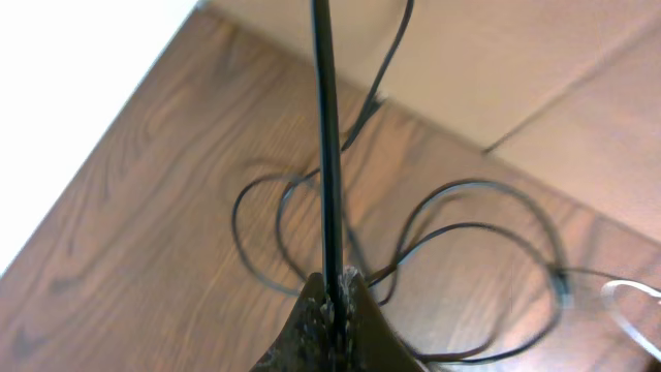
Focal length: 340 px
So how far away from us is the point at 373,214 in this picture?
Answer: 36.3 centimetres.
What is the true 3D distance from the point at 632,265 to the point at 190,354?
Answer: 45.9 centimetres.
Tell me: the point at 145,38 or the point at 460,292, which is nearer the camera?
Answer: The point at 460,292.
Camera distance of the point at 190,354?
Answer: 35.8 centimetres.
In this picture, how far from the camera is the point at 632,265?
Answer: 32.4 centimetres.
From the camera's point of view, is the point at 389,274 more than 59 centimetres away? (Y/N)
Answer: N.
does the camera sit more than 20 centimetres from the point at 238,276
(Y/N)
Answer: Y.
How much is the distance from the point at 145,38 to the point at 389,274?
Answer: 40.2 centimetres.
